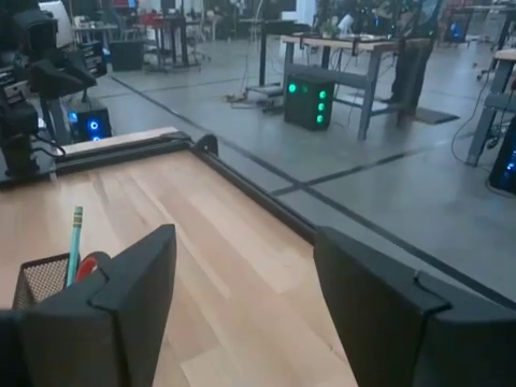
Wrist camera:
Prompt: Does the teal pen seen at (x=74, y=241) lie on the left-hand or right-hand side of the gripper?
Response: left

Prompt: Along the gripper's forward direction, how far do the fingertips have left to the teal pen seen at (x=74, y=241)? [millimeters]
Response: 204

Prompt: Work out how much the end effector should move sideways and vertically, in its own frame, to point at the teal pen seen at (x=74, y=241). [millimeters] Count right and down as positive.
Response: [-145, 106]

